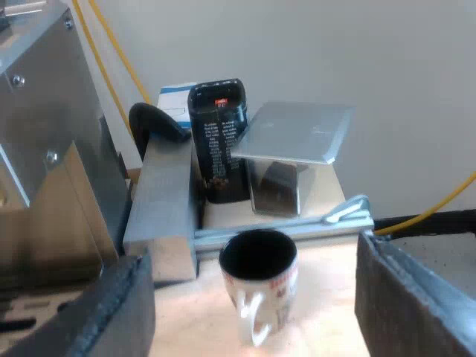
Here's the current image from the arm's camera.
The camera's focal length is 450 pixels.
<question>If the camera were pointing due south, would the white mug be east or west of the aluminium block at <160, 208>?</question>
<answer>west</answer>
<question>Suppose the aluminium block at <160, 208> slid a tiny bit right within the picture. Would its on-screen distance from the white mug grow?</question>
<answer>no</answer>
